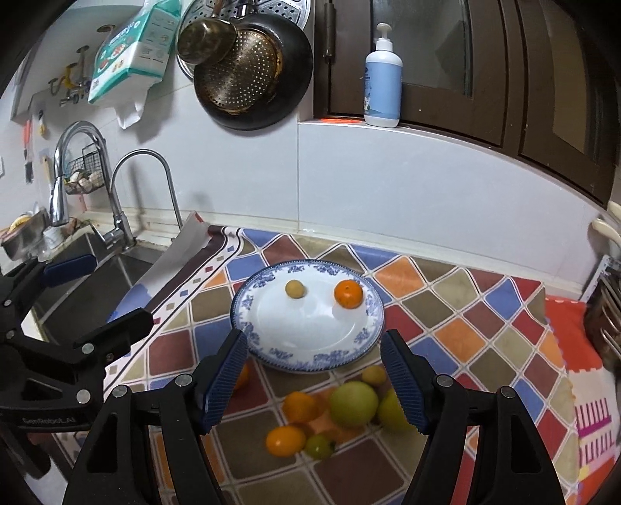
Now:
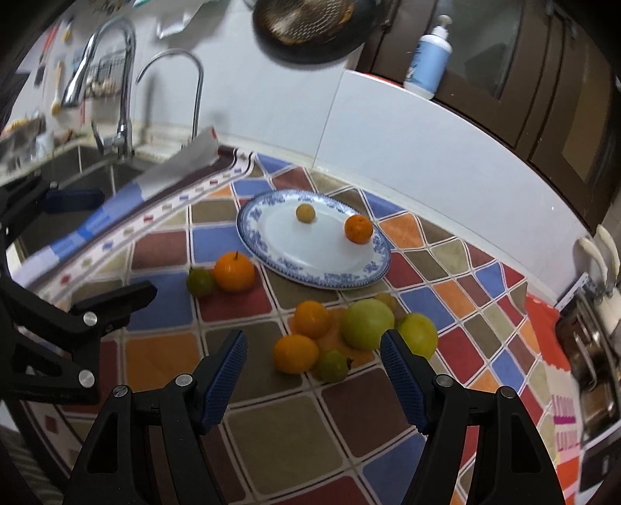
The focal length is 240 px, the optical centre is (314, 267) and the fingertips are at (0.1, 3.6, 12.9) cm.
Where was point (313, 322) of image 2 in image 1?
[299, 413]
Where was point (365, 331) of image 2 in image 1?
[348, 414]
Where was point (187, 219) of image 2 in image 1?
[189, 317]
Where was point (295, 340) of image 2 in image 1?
[284, 431]
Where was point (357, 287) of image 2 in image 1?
[347, 363]
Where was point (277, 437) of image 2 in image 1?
[277, 502]
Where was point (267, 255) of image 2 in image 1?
[259, 348]
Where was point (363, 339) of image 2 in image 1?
[347, 421]
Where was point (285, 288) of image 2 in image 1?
[278, 378]
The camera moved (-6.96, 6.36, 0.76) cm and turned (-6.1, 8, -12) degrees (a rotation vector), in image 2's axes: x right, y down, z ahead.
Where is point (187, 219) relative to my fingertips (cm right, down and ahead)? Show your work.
Same point in image 1: (189, 317)
Lens distortion: too large to triangulate
Depth by eye ≈ 29.1 cm
Right of the camera ≈ -17.3 cm
Down from the camera ≈ -6.5 cm
Offset = (right, down, depth) - fingertips = (-17.3, -6.5, 29.1) - (0.1, 3.6, 12.9) = (-17.4, -10.1, 16.2) cm
Between the fingers? no
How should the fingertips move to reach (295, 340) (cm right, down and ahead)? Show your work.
Same point in image 1: (284, 431)
Lens distortion: too large to triangulate
Depth by eye ≈ 17.8 cm
Right of the camera ≈ -1.4 cm
Down from the camera ≈ 5.7 cm
Offset = (right, down, depth) - fingertips = (-1.4, 5.7, 17.8) - (0.1, 3.6, 12.9) = (-1.5, 2.1, 4.9) cm
Between the fingers? no
